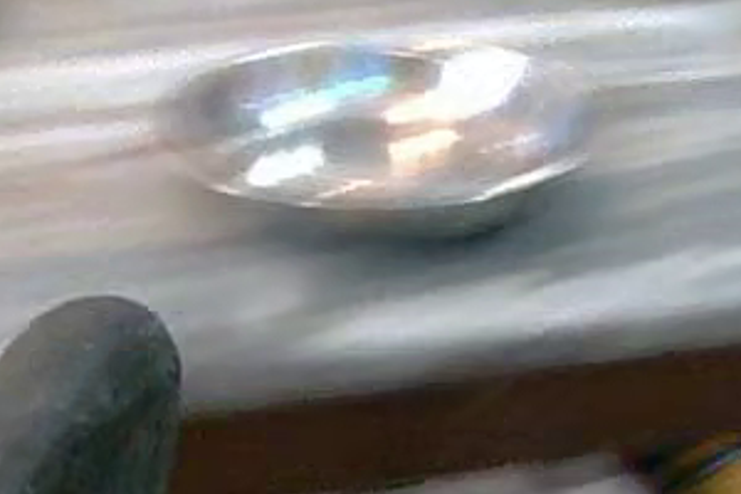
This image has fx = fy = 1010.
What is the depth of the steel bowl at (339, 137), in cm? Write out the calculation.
True size ≈ 14.7 cm
Edge pixels: (170, 133), (585, 145)
Size in the image = √((585 - 170)² + (145 - 133)²) = 415 px
Distance from the camera = focal length × true size / size in the image = 1010 × 14.7 / 415 = 35.8 cm
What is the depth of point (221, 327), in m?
0.29
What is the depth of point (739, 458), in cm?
91.7
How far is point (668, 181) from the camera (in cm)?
39.8
